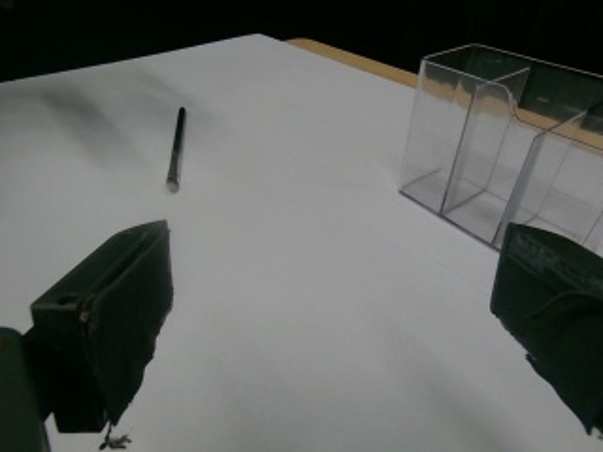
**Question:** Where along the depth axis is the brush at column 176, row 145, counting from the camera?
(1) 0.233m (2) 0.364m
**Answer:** (2)

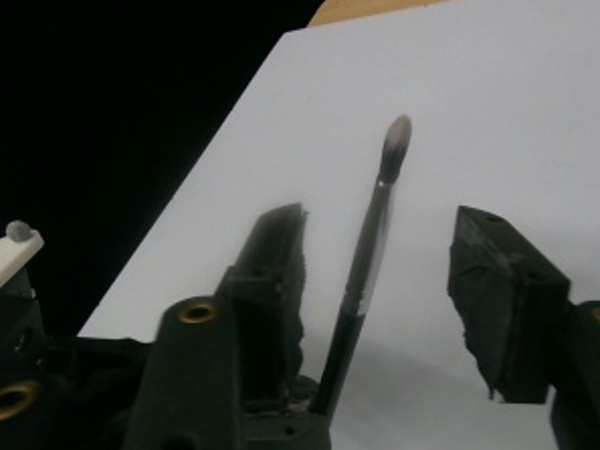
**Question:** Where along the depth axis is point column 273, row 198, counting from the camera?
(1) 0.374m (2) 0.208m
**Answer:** (1)

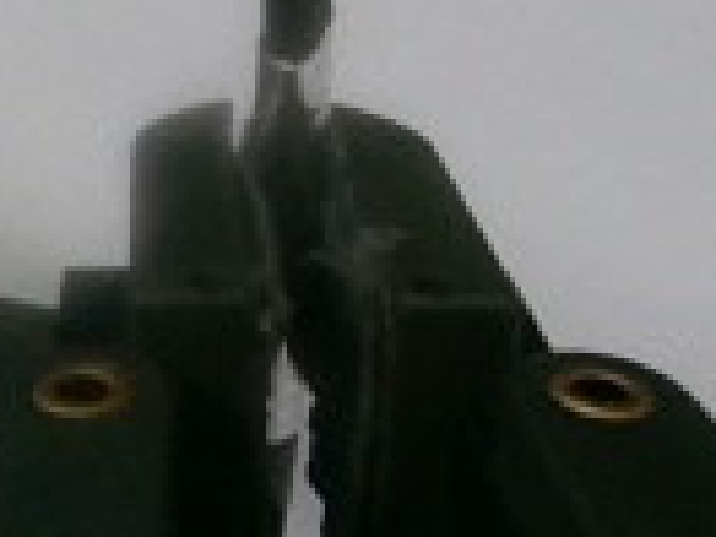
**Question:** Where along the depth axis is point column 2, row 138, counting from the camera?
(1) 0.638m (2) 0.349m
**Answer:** (2)

